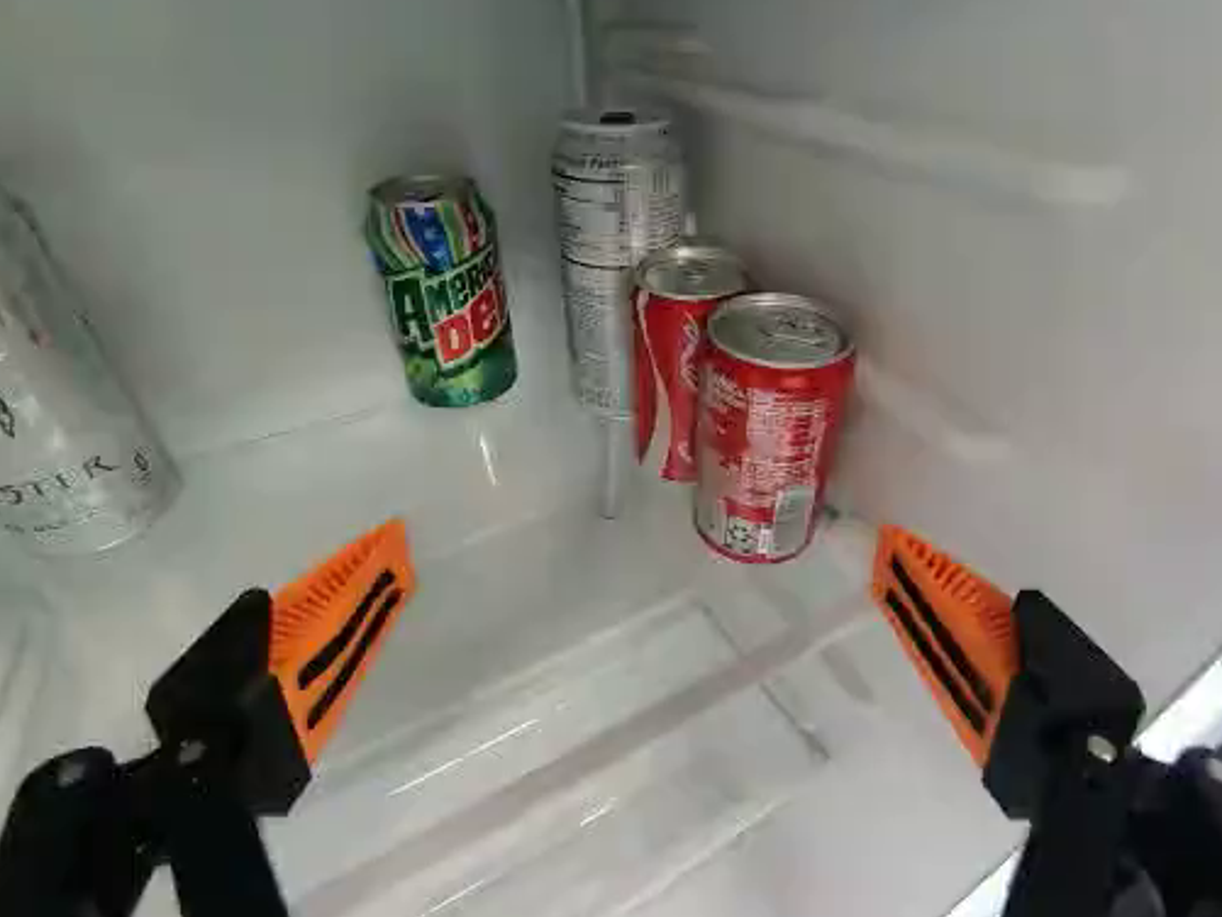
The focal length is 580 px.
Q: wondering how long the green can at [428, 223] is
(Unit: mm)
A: 125 mm
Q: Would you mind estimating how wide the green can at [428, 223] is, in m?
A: 0.061 m
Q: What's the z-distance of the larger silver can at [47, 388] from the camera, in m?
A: 0.218 m
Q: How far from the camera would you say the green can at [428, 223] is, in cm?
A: 27.7 cm
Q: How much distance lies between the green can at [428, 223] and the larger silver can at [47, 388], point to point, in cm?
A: 16.2 cm
